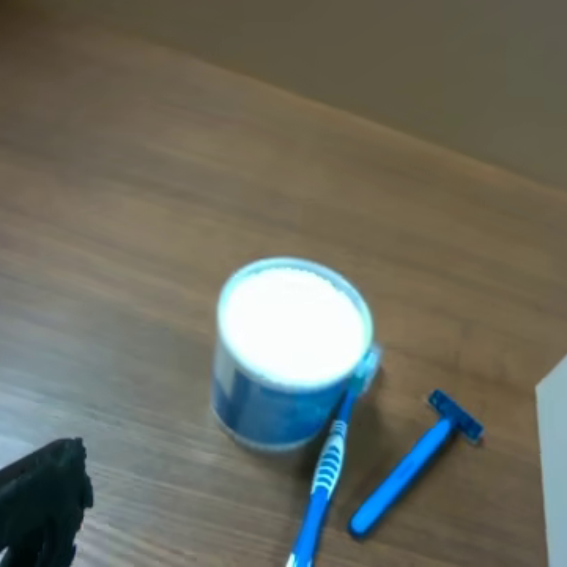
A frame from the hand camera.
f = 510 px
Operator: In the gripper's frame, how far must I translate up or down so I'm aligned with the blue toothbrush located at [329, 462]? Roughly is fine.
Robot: 15 cm down
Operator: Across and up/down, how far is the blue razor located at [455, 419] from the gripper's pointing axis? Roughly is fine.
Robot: 8 cm to the right; 15 cm down
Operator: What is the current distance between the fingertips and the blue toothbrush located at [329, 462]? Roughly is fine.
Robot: About 21 cm
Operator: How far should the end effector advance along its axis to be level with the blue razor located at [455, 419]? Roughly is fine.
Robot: About 19 cm
